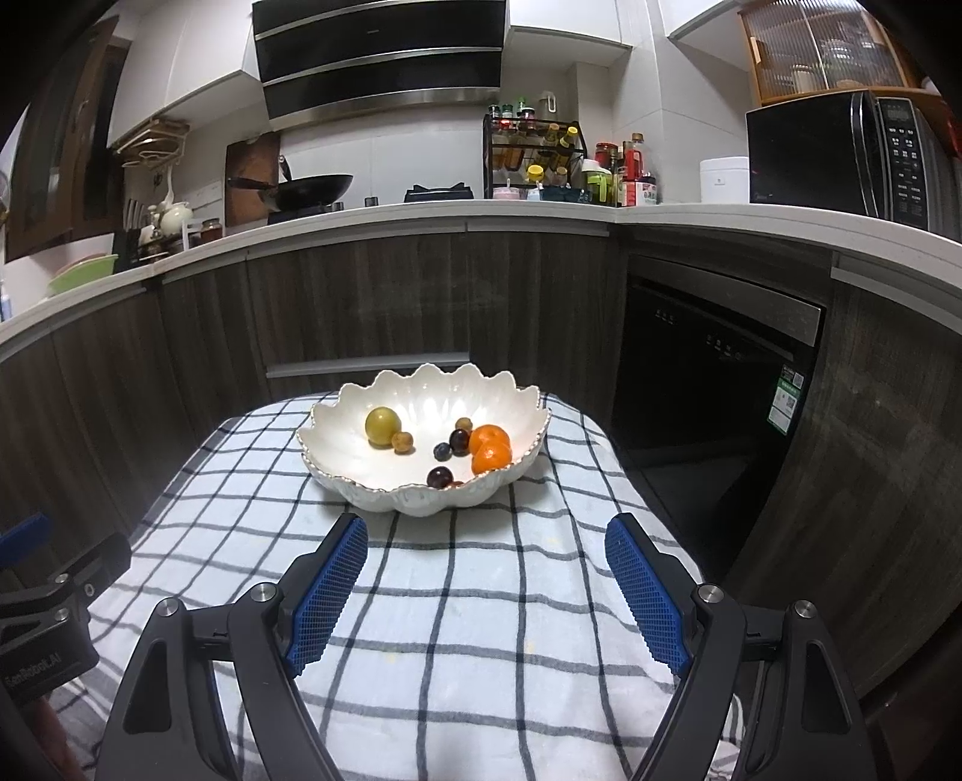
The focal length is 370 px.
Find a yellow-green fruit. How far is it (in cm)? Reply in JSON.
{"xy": [382, 424], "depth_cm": 44.2}
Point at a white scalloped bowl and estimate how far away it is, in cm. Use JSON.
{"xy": [489, 402], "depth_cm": 49.4}
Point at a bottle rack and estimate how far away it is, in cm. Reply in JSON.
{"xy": [539, 125], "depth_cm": 93.4}
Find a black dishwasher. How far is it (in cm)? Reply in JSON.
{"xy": [716, 354], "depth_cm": 52.7}
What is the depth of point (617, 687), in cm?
17.2
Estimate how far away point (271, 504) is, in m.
0.36
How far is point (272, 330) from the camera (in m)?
0.86
